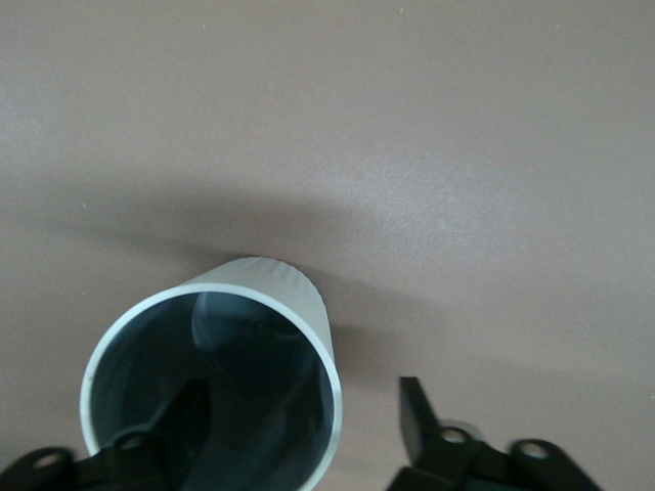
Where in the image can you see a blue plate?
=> This image doesn't seem to have a blue plate in it.
From the wrist cam's point of view, where is the cup near (270,297) relative to the gripper's aim, horizontally and vertically? A rough figure will do.
=> Needs 0 in to the left and 2 in up to point at the cup near (270,297).
